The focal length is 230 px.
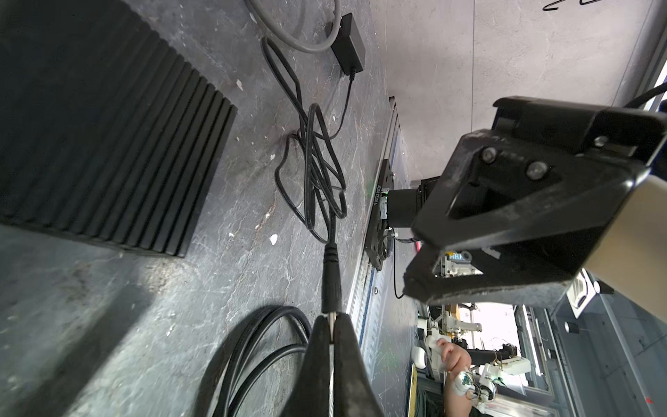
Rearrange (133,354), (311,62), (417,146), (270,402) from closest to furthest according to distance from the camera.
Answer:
(133,354) < (270,402) < (311,62) < (417,146)

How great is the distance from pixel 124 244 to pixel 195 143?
0.128 feet

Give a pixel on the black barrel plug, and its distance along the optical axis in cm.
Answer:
(331, 278), 9.1 cm

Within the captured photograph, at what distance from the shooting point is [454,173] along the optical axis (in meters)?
0.118

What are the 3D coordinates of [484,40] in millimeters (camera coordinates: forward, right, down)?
(466, 303, -293)

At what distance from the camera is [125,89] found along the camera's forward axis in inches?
2.80

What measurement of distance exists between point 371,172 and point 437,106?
0.327m

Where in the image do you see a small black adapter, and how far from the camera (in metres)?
(348, 43), 0.265 metres

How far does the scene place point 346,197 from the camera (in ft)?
0.939

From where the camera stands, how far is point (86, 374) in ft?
0.262

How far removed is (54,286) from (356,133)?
0.304m

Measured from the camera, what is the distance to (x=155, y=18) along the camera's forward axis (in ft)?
0.341

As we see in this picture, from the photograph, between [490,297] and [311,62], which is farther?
[311,62]

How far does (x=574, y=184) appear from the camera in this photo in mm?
92

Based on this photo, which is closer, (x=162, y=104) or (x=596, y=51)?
(x=162, y=104)

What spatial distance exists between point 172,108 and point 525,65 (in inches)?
25.17

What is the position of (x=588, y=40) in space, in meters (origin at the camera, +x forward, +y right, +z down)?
(0.426, 0.469, -0.268)

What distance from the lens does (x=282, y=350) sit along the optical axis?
5.96 inches

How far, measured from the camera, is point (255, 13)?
0.162 m
